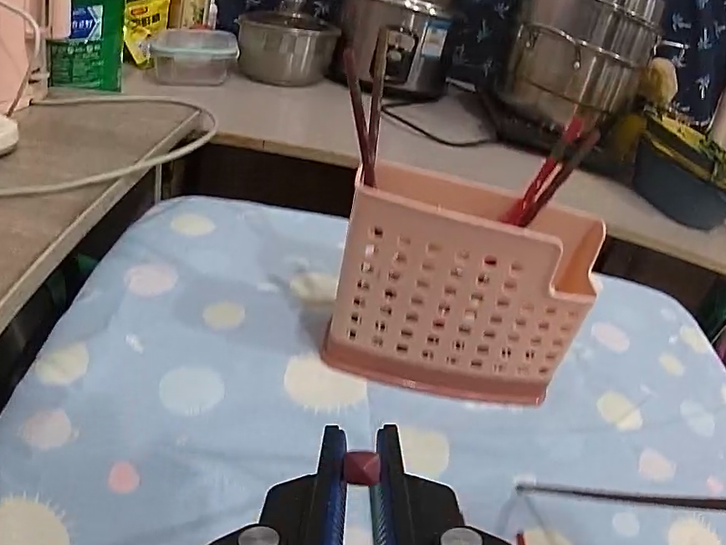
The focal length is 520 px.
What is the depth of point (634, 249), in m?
0.820
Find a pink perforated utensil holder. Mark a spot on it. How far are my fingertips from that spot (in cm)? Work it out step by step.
Where the fingertips would meet: pixel (359, 439), depth ≈ 13.1 cm
Pink perforated utensil holder: pixel (463, 304), depth ≈ 34.2 cm
Ahead = object depth - fingertip depth = 34.2 - 13.1 = 21.1 cm
Right of the fingertips ≈ 7.0 cm
Down from the fingertips ≈ -3.5 cm
Total distance = sqrt(ahead^2 + right^2 + down^2) = sqrt(21.1^2 + 7.0^2 + (-3.5)^2) = 22.5 cm
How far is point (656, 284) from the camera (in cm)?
85.9
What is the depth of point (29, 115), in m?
0.517
